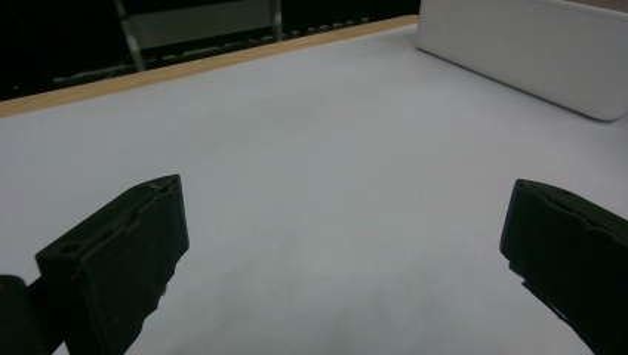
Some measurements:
Depth to pixel (443, 116), please. (Unit: meters)
=> About 0.325 m from the camera.
Depth to pixel (142, 164), please. (Unit: meters)
=> About 0.258 m from the camera.
Depth to pixel (551, 232), please. (Unit: meters)
=> About 0.073 m from the camera.
Depth to pixel (566, 159), please. (Unit: meters)
=> About 0.272 m from the camera.
Depth to pixel (258, 216), please. (Unit: meters)
=> About 0.218 m from the camera.
Depth to pixel (418, 138), please. (Unit: meters)
=> About 0.293 m from the camera.
Please compute the straight-line distance between pixel (258, 216) and pixel (566, 159). (Unit: meters)
=> approx 0.262 m
